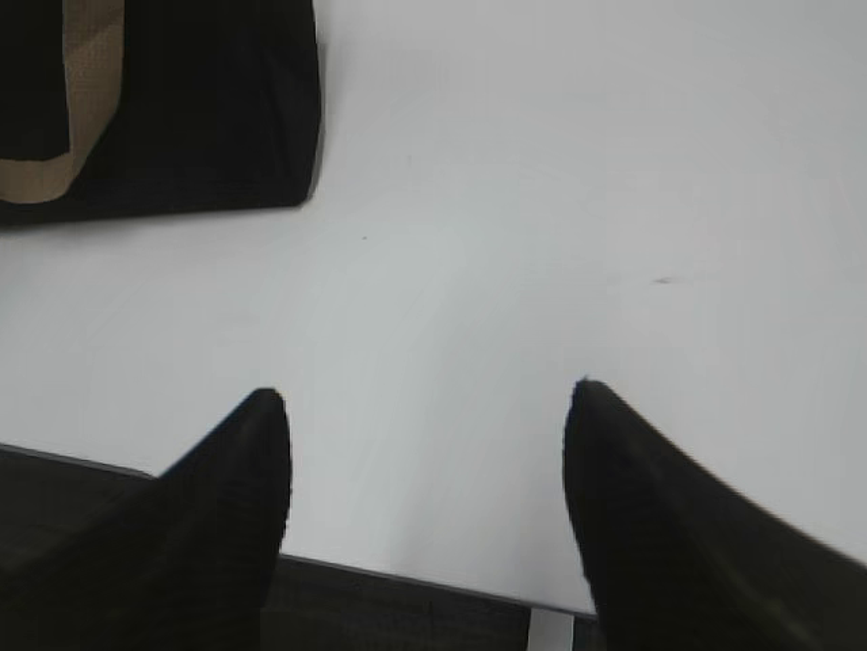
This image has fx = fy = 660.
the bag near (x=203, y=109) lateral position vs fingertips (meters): 0.115 to the left
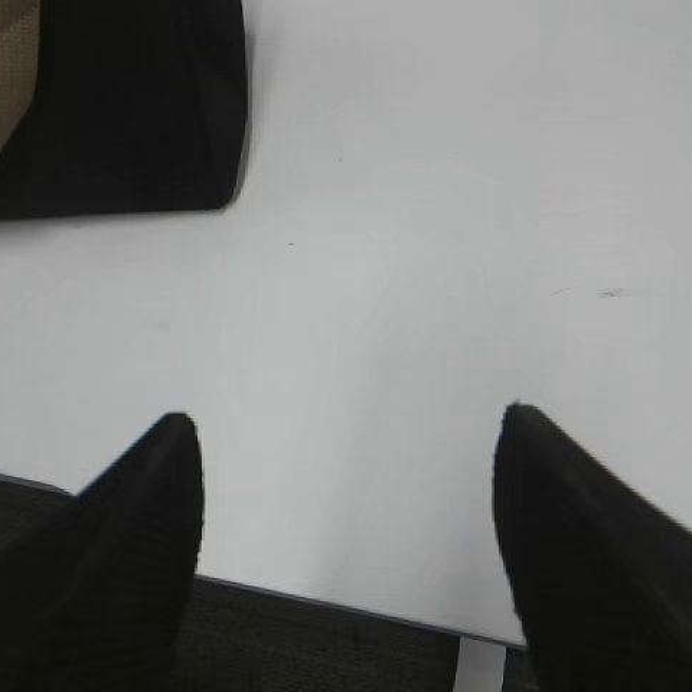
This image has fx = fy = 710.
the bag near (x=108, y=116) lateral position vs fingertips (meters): 0.118 to the left
